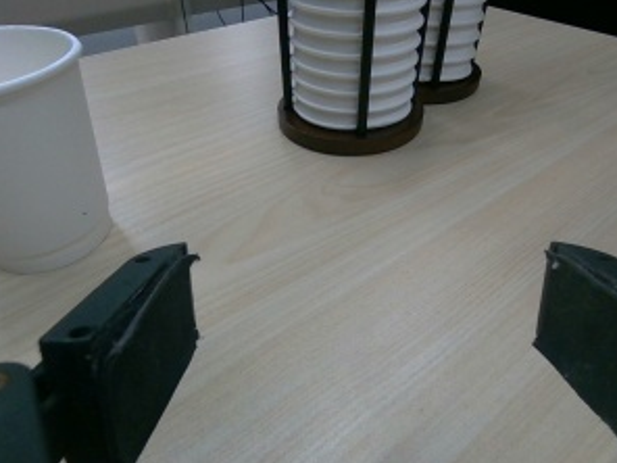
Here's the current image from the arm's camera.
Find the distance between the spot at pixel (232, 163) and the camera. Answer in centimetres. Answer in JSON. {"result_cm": 29.9}
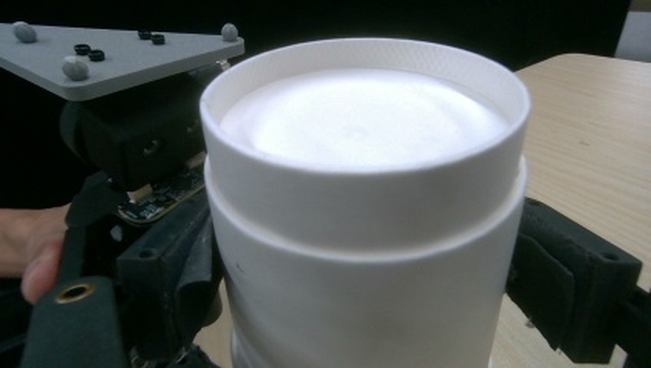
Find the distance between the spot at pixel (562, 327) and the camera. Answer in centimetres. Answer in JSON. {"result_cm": 6.8}
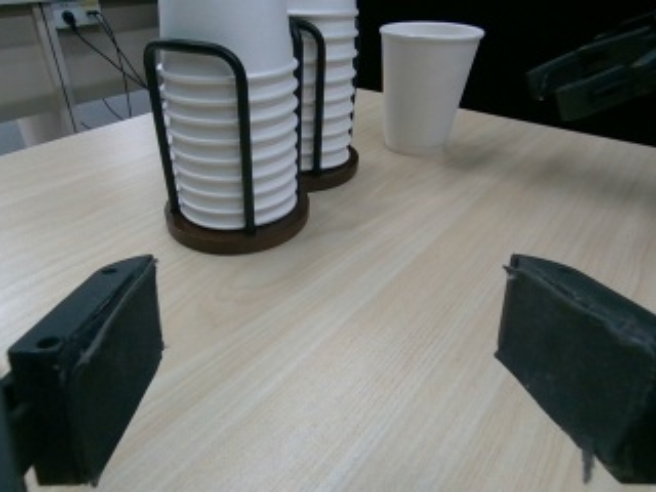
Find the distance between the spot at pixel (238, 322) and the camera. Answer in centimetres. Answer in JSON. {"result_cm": 24.3}
